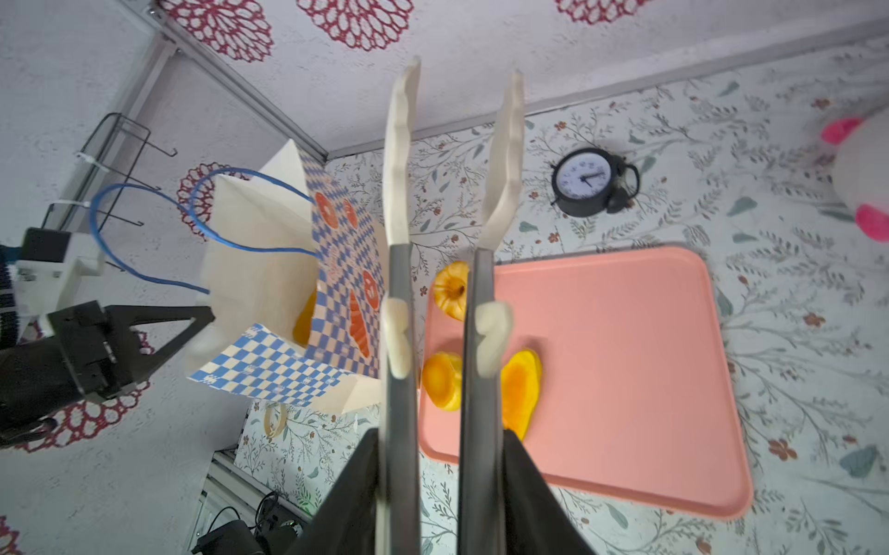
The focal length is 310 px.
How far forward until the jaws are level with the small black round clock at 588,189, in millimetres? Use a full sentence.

The forward offset of the small black round clock at 588,189 from the gripper's fingertips along the gripper's axis is 382 millimetres.

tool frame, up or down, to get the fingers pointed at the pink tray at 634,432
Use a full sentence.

For pointing at the pink tray at 634,432, the required vertical shift in gripper coordinates is down.

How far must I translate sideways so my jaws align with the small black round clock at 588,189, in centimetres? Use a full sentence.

With respect to the gripper tips, the lateral displacement of the small black round clock at 588,189 is 21.5 centimetres to the right.

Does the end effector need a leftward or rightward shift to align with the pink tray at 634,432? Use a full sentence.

To grasp the pink tray at 634,432, the jaws have to slide right.

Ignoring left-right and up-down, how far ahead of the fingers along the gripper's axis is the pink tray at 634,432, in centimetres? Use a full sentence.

Along where the gripper points, the separation between its tips and the pink tray at 634,432 is 17.4 centimetres.

